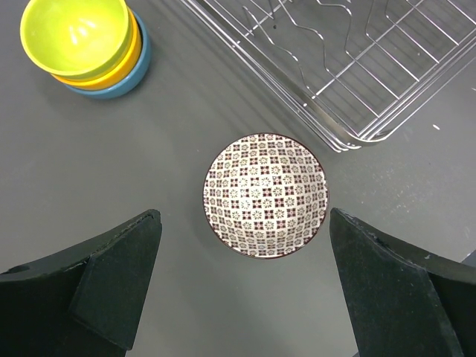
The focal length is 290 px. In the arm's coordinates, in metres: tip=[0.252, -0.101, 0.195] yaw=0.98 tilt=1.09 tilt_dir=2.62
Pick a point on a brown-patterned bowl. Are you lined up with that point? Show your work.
Brown-patterned bowl: pixel (266, 193)
Where the gripper would land if it went straight down: (260, 226)
Offset right in the picture: about 0.006 m
Offset up in the picture: about 0.028 m
Picture right, in the arm's axes = (cos(yaw), sin(yaw)) = (cos(0.98), sin(0.98)) = (0.557, 0.830)
Picture up, in the arm's axes = (-sin(yaw), cos(yaw)) = (-0.830, 0.557)
Move = offset right * picture right + offset up * picture up = 0.006 * (0.557, 0.830) + 0.028 * (-0.830, 0.557) = (-0.020, 0.021) m
Goal = tip + move = (0.252, -0.101) + (-0.020, 0.021) = (0.232, -0.080) m
Distance to move = sqrt((-0.020)^2 + 0.021^2) = 0.029 m
Lined up (within 0.02 m)? 0.029 >= 0.02, so no
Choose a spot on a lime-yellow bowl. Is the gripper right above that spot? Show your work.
Lime-yellow bowl: pixel (75, 39)
Where the gripper would land if it went straight down: (260, 226)
Offset right in the picture: about -0.203 m
Offset up in the picture: about 0.206 m
Picture right, in the arm's axes = (cos(yaw), sin(yaw)) = (cos(0.98), sin(0.98)) = (0.557, 0.830)
Picture up, in the arm's axes = (-sin(yaw), cos(yaw)) = (-0.830, 0.557)
Move = offset right * picture right + offset up * picture up = -0.203 * (0.557, 0.830) + 0.206 * (-0.830, 0.557) = (-0.284, -0.054) m
Goal = tip + move = (0.252, -0.101) + (-0.284, -0.054) = (-0.032, -0.155) m
Distance to move = sqrt((-0.284)^2 + (-0.054)^2) = 0.289 m
Lined up (within 0.02 m)? 0.289 >= 0.02, so no
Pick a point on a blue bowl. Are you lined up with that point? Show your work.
Blue bowl: pixel (134, 77)
Where the gripper would land if it went straight down: (260, 226)
Offset right in the picture: about -0.142 m
Offset up in the picture: about 0.169 m
Picture right, in the arm's axes = (cos(yaw), sin(yaw)) = (cos(0.98), sin(0.98)) = (0.557, 0.830)
Picture up, in the arm's axes = (-sin(yaw), cos(yaw)) = (-0.830, 0.557)
Move = offset right * picture right + offset up * picture up = -0.142 * (0.557, 0.830) + 0.169 * (-0.830, 0.557) = (-0.219, -0.024) m
Goal = tip + move = (0.252, -0.101) + (-0.219, -0.024) = (0.033, -0.125) m
Distance to move = sqrt((-0.219)^2 + (-0.024)^2) = 0.220 m
Lined up (within 0.02 m)? 0.220 >= 0.02, so no
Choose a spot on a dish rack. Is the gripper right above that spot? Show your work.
Dish rack: pixel (354, 66)
Where the gripper would land if it went straight down: (260, 226)
Offset right in the picture: about 0.108 m
Offset up in the picture: about 0.188 m
Picture right, in the arm's axes = (cos(yaw), sin(yaw)) = (cos(0.98), sin(0.98)) = (0.557, 0.830)
Picture up, in the arm's axes = (-sin(yaw), cos(yaw)) = (-0.830, 0.557)
Move = offset right * picture right + offset up * picture up = 0.108 * (0.557, 0.830) + 0.188 * (-0.830, 0.557) = (-0.096, 0.194) m
Goal = tip + move = (0.252, -0.101) + (-0.096, 0.194) = (0.156, 0.093) m
Distance to move = sqrt((-0.096)^2 + 0.194^2) = 0.216 m
Lined up (within 0.02 m)? 0.216 >= 0.02, so no
